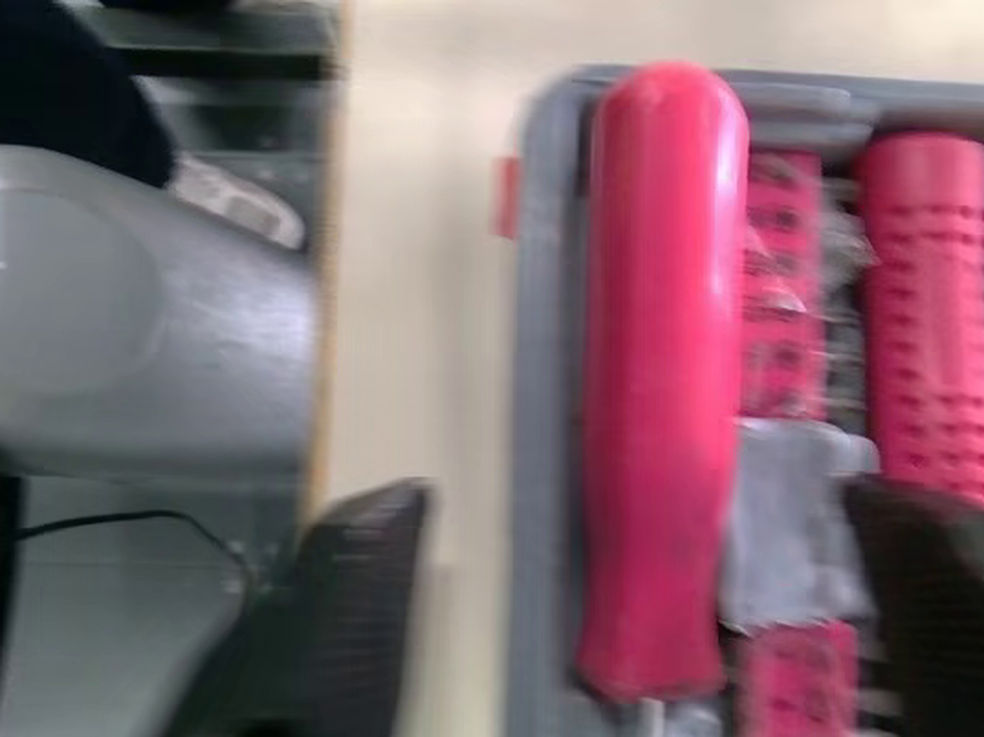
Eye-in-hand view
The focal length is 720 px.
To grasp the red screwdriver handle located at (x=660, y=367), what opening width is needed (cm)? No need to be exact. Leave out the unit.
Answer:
2
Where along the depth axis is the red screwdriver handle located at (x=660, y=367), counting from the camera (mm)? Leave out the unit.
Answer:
104
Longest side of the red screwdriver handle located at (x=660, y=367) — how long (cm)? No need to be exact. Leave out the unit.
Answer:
10
